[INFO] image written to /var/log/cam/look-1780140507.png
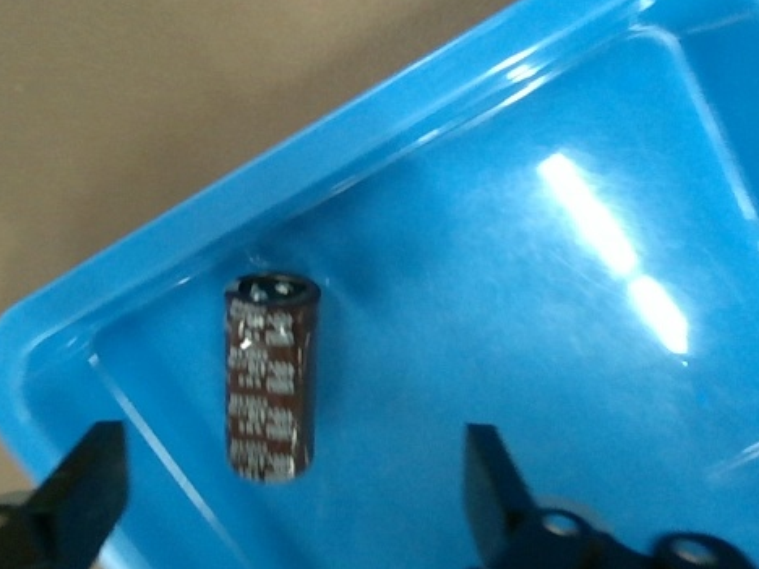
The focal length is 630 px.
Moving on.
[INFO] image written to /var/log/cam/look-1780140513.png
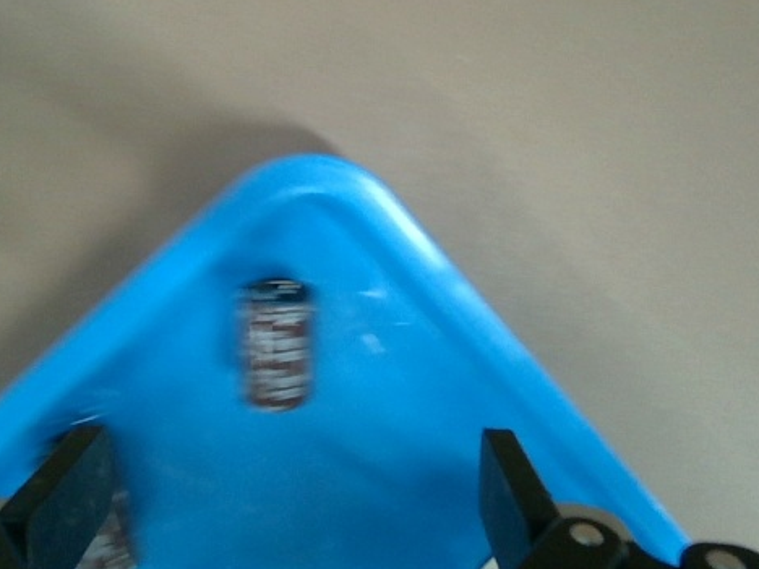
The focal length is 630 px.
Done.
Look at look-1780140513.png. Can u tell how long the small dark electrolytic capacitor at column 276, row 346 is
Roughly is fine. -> approx. 5 cm
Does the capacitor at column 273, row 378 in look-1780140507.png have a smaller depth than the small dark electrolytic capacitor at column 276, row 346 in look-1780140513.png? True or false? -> true
